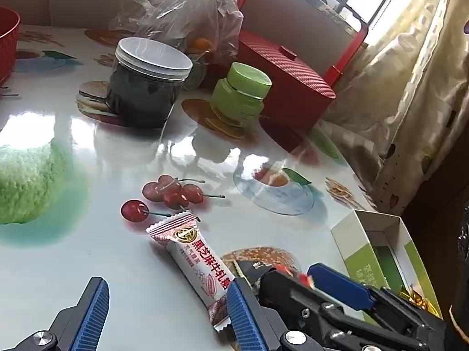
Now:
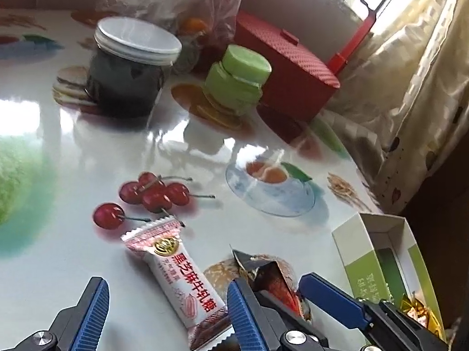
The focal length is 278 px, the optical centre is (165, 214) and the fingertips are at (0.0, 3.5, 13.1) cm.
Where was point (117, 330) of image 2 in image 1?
[144, 308]
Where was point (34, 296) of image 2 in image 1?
[69, 276]
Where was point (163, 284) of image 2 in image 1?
[184, 268]
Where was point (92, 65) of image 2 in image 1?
[112, 80]
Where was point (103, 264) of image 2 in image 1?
[131, 251]
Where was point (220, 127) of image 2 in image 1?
[226, 137]
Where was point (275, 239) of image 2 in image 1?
[279, 233]
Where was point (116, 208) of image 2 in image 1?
[140, 205]
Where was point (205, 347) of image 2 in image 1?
[224, 321]
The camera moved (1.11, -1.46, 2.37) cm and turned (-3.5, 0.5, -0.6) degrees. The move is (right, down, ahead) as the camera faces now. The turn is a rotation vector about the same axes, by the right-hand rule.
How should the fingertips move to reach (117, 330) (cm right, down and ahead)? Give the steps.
Match in image 1: (144, 308)
Lens distortion: too large to triangulate
Depth ≈ 12.7 cm
Right of the camera ≈ -2.3 cm
Down from the camera ≈ 5.8 cm
Offset = (right, down, depth) - fingertips = (-2.3, 5.8, 12.7) - (0.0, 3.5, 13.1) = (-2.3, 2.3, -0.4) cm
Is that point where the fingertips would close? no
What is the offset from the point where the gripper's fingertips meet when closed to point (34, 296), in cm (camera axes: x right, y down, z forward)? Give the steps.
Match in image 1: (69, 276)
Lens distortion: too large to triangulate
Depth ≈ 12.1 cm
Right of the camera ≈ -6.4 cm
Down from the camera ≈ 4.0 cm
Offset = (right, down, depth) - fingertips = (-6.4, 4.0, 12.1) - (0.0, 3.5, 13.1) = (-6.4, 0.5, -1.0) cm
Is that point where the fingertips would close? no
